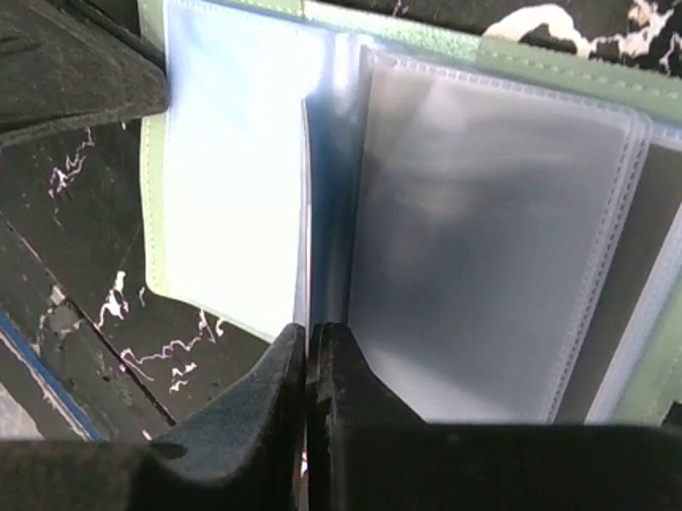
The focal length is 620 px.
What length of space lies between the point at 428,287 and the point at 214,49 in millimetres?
84

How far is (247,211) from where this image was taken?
0.180 meters

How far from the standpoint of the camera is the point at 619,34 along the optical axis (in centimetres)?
11.1

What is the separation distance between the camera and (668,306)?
11.7cm

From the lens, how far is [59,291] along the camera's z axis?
279 millimetres

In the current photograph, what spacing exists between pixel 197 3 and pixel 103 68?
2.9 centimetres

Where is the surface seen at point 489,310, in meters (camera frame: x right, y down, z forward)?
(0.032, 0.012, 0.136)

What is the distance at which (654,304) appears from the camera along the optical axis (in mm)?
117

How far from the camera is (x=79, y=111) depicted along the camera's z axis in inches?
6.45

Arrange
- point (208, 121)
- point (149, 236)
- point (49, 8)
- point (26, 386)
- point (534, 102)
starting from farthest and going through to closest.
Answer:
point (26, 386) → point (149, 236) → point (208, 121) → point (49, 8) → point (534, 102)

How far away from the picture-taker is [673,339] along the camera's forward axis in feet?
0.392

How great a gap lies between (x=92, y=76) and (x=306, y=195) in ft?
0.212

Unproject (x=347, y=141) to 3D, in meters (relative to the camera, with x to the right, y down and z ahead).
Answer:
(0.001, -0.026, 0.142)

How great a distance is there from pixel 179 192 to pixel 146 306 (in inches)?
2.46

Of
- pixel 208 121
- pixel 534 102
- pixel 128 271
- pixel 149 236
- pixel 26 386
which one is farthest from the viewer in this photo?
pixel 26 386

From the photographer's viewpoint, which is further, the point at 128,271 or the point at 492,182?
the point at 128,271

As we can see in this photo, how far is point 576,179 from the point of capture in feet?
0.379

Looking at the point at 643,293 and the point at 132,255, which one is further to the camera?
the point at 132,255

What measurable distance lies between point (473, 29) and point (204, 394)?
0.554ft

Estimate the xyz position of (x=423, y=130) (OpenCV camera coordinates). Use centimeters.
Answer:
(1.7, -2.6, 13.0)

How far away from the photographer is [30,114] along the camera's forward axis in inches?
6.29

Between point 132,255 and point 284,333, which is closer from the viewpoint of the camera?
point 284,333

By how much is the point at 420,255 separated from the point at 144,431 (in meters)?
0.196
